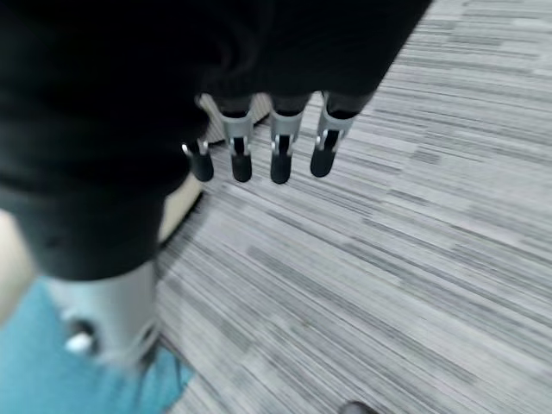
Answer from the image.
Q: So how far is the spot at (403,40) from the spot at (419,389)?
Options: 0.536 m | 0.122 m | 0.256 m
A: 0.536 m
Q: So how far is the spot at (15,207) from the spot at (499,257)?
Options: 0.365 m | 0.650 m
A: 0.650 m
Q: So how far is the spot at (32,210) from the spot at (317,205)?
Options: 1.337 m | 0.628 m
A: 0.628 m
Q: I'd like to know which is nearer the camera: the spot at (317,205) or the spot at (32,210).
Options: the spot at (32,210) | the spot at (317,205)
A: the spot at (32,210)
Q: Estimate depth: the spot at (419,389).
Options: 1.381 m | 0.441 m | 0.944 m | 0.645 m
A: 0.441 m
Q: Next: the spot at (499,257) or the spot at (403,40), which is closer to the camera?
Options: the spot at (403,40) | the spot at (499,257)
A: the spot at (403,40)
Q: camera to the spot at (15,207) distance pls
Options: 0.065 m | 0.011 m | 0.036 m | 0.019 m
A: 0.065 m
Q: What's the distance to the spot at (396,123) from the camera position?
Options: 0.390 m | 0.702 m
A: 0.702 m
